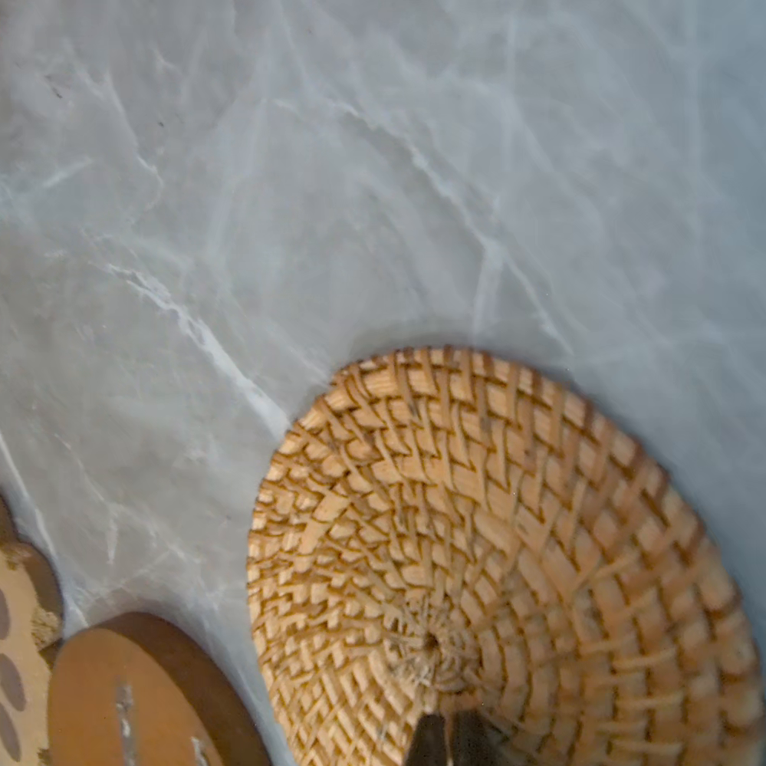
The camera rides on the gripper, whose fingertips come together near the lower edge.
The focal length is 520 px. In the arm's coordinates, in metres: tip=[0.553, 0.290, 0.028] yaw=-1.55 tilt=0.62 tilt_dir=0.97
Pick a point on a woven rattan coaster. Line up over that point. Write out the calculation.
Woven rattan coaster: pixel (498, 558)
Spot straight below the gripper: (477, 711)
Gap right in the image ≈ 0.007 m
Gap up in the image ≈ 0.032 m
Image right, in the arm's axes = (cos(yaw), sin(yaw)) = (cos(-1.55), sin(-1.55)) = (0.021, -1.000)
Image up, in the arm's axes = (-sin(yaw), cos(yaw)) = (1.000, 0.021)
Move = gap right * image right + gap up * image up = 0.007 * (0.021, -1.000) + 0.032 * (1.000, 0.021) = (0.032, -0.006) m
Goal = tip + move = (0.553, 0.290) + (0.032, -0.006) = (0.585, 0.284) m
Distance to move = sqrt(0.032^2 + (-0.006)^2) = 0.033 m
Lined up before the move (within 0.02 m)? 0.033 >= 0.02, so no
